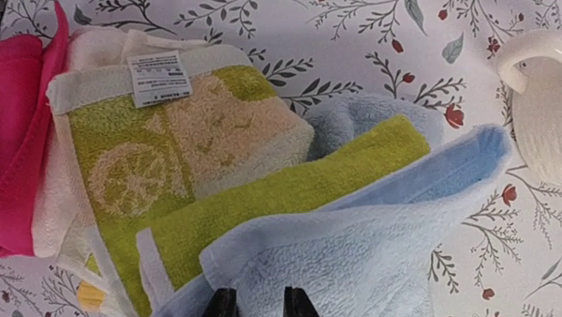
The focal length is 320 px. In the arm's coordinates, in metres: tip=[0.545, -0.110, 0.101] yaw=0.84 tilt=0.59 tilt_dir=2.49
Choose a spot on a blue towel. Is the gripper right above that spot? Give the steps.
Blue towel: pixel (357, 253)
Where the gripper would land: (260, 299)
Error right in the image ~ 0.033 m
Error up in the image ~ 0.012 m
Image right, in the arm's axes = (cos(yaw), sin(yaw)) = (cos(0.84), sin(0.84)) = (0.667, 0.745)
Image up, in the arm's axes = (-sin(yaw), cos(yaw)) = (-0.745, 0.667)
Move = error right * image right + error up * image up = 0.033 * (0.667, 0.745) + 0.012 * (-0.745, 0.667) = (0.013, 0.033) m
Goal = tip + move = (0.545, -0.110) + (0.013, 0.033) = (0.558, -0.077) m
Length of the move = sqrt(0.013**2 + 0.033**2) = 0.035 m
Lined up (within 0.02 m)? 0.035 >= 0.02, so no
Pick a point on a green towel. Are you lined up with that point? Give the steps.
Green towel: pixel (303, 188)
Where the gripper would land: (260, 299)
Error right in the image ~ 0.015 m
Error up in the image ~ 0.036 m
Image right, in the arm's axes = (cos(yaw), sin(yaw)) = (cos(0.84), sin(0.84)) = (0.667, 0.745)
Image up, in the arm's axes = (-sin(yaw), cos(yaw)) = (-0.745, 0.667)
Move = error right * image right + error up * image up = 0.015 * (0.667, 0.745) + 0.036 * (-0.745, 0.667) = (-0.017, 0.035) m
Goal = tip + move = (0.545, -0.110) + (-0.017, 0.035) = (0.528, -0.075) m
Length of the move = sqrt((-0.017)**2 + 0.035**2) = 0.039 m
Lined up (within 0.02 m)? 0.039 >= 0.02, so no
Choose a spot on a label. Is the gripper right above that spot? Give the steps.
Label: pixel (161, 80)
Where the gripper would land: (260, 299)
Error right in the image ~ -0.054 m
Error up in the image ~ 0.090 m
Image right, in the arm's axes = (cos(yaw), sin(yaw)) = (cos(0.84), sin(0.84)) = (0.667, 0.745)
Image up, in the arm's axes = (-sin(yaw), cos(yaw)) = (-0.745, 0.667)
Move = error right * image right + error up * image up = -0.054 * (0.667, 0.745) + 0.090 * (-0.745, 0.667) = (-0.103, 0.020) m
Goal = tip + move = (0.545, -0.110) + (-0.103, 0.020) = (0.442, -0.090) m
Length of the move = sqrt((-0.103)**2 + 0.020**2) = 0.105 m
Lined up (within 0.02 m)? 0.105 >= 0.02, so no
